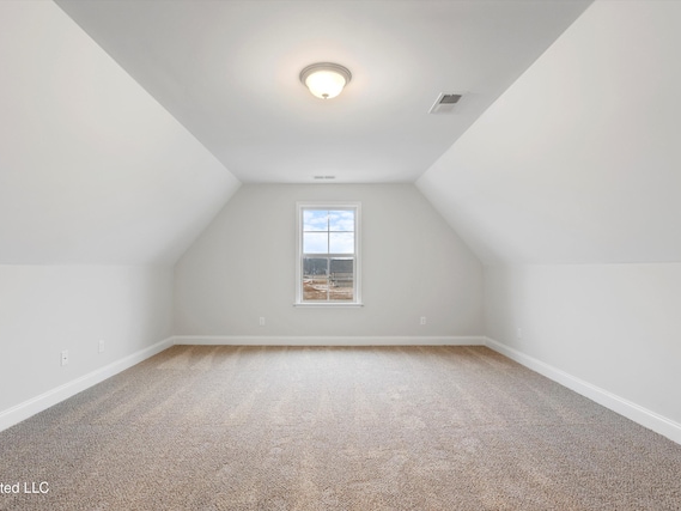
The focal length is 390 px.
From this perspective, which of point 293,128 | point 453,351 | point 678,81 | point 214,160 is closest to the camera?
point 678,81

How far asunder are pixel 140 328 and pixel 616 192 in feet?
15.8

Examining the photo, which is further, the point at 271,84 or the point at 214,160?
the point at 214,160

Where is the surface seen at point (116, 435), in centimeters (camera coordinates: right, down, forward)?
(-149, 119, 251)

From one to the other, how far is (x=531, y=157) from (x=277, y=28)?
209 centimetres

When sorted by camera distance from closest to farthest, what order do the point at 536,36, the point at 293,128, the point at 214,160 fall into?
the point at 536,36
the point at 293,128
the point at 214,160

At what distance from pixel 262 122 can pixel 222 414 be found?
7.71 feet

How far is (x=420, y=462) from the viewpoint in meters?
2.24

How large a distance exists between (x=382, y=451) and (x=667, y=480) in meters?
1.48

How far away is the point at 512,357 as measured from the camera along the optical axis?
481cm

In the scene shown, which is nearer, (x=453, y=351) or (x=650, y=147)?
(x=650, y=147)

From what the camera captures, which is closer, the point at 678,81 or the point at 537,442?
the point at 678,81

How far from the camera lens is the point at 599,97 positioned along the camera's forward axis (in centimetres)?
213

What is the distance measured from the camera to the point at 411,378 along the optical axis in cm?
394

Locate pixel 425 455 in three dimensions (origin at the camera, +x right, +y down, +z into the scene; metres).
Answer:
(0.50, 1.19, 2.33)

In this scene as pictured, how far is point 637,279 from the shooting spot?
2.96m

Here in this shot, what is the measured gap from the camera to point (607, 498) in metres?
1.93

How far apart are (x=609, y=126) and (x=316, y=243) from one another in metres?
3.95

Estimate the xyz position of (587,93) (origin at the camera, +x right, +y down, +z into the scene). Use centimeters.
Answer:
(135, -89, 218)

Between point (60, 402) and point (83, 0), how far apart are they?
295cm

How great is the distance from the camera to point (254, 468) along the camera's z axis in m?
2.14

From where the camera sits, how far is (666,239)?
8.31ft

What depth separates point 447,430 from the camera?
2.70 meters
